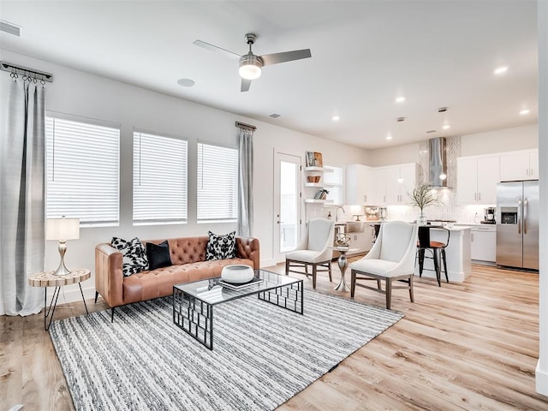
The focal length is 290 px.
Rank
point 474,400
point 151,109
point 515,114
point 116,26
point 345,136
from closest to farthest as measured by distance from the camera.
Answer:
point 474,400 → point 116,26 → point 151,109 → point 515,114 → point 345,136

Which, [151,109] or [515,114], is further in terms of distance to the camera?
[515,114]

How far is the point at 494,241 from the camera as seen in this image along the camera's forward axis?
6.11 m

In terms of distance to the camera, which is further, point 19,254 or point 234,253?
point 234,253

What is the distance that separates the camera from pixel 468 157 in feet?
21.8

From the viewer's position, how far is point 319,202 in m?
6.83

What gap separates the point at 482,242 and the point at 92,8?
302 inches

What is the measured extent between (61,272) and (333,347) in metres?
2.92

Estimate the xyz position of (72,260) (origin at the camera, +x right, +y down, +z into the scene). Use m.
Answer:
(-2.58, 0.71, 3.66)

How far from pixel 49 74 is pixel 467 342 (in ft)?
17.8

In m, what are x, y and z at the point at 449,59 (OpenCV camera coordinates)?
(2.08, -1.73, 3.39)

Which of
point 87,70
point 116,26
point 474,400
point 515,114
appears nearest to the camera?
point 474,400

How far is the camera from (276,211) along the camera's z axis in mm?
6066

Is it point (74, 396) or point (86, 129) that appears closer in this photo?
point (74, 396)

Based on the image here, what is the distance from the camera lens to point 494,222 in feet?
20.8

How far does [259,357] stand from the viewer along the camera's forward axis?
2.36 m

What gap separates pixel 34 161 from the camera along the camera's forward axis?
3318 mm

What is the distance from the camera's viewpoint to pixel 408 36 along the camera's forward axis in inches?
116

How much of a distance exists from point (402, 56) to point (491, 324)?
313 centimetres

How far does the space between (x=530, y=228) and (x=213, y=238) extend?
602 cm

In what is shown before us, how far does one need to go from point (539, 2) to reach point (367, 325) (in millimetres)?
2982

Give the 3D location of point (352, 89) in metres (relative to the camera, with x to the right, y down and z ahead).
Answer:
(1.17, -1.74, 4.29)

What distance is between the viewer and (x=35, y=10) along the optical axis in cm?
256
